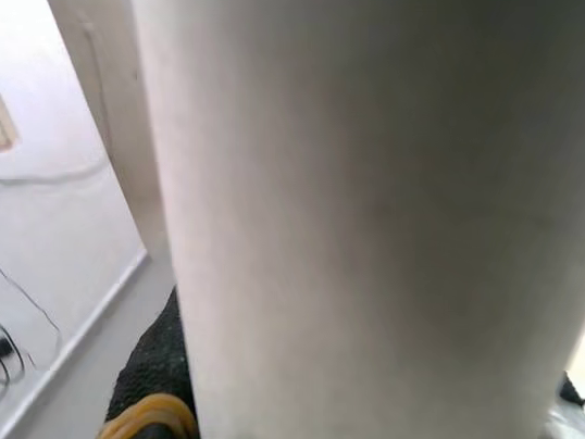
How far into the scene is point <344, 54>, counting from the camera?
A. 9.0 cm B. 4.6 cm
B. 4.6 cm

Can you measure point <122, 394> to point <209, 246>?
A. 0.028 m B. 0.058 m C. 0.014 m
A. 0.028 m

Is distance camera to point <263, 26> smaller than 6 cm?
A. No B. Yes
B. Yes

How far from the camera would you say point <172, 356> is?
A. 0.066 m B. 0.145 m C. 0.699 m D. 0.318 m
A. 0.066 m

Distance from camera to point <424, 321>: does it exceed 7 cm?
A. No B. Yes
A. No

